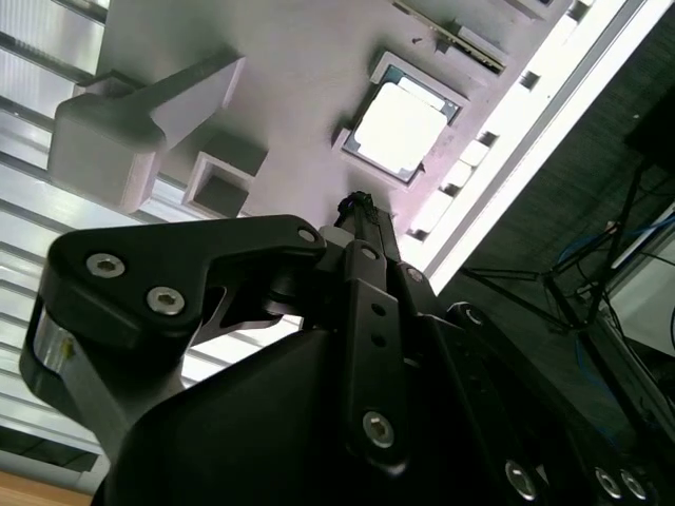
Can you measure the cpu located at (400, 127) to the spot at (38, 433)? Measure in inches. Reply in plain English.
=> From the cpu located at (400, 127) to the spot at (38, 433) it is 19.8 inches.
Tell me how far into the scene the cpu located at (400, 127) sits, measured from the camera. Measure in inches. Reply in plain English.
=> The distance from the camera to the cpu located at (400, 127) comes out to 9.4 inches.
Between the spot at (271, 151) and the spot at (670, 115), which is further from where the shot was taken? Reply in plain English.
=> Between the spot at (271, 151) and the spot at (670, 115), the one that lies farther from the camera is the spot at (670, 115).
Answer this for the image: the spot at (232, 132) closer to the camera than the spot at (632, 92)? Write 1 for yes and 0 for no.
=> 1
Work out how far the spot at (83, 366) is from the spot at (670, 115). Measure in inches. Reply in plain English.
=> The real-world distance between the spot at (83, 366) and the spot at (670, 115) is approximately 52.5 inches.
Figure out whether the spot at (38, 433) or the spot at (83, 366) is nearer the camera. Reply in plain English.
=> Weighing the spot at (83, 366) against the spot at (38, 433) for camera distance, the nearer is the spot at (83, 366).
does the spot at (160, 332) sit further than 6 inches away from the lens
Write 1 for yes and 0 for no.
=> 0
